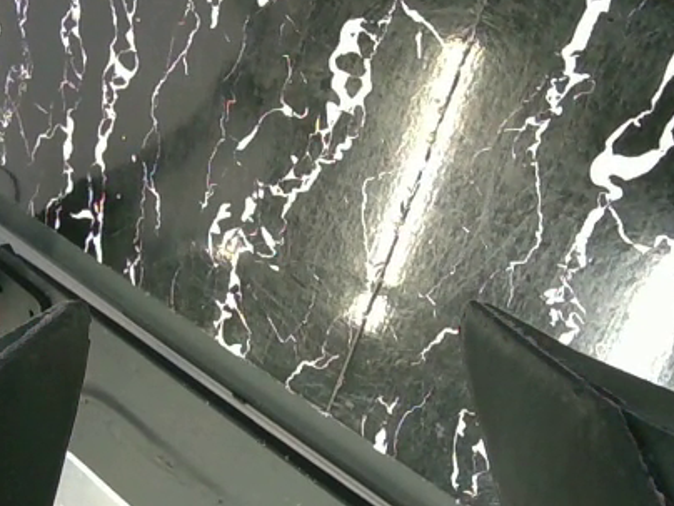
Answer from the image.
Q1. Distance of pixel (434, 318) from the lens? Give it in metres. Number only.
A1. 0.321

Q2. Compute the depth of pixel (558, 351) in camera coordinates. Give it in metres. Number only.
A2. 0.113

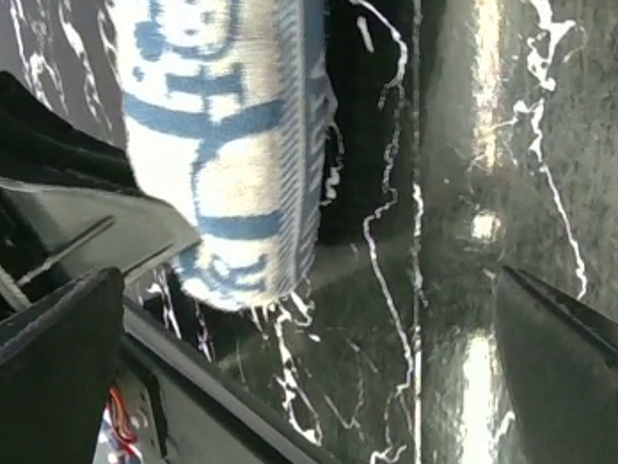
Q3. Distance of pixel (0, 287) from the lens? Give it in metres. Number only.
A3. 0.272

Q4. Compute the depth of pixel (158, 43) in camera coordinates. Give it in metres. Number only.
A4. 0.202

